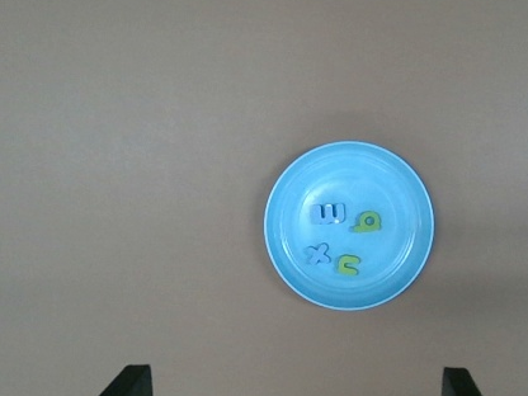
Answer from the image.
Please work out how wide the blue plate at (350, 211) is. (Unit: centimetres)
Probably around 19.9 centimetres.
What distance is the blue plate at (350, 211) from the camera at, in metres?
Estimated at 0.598 metres.
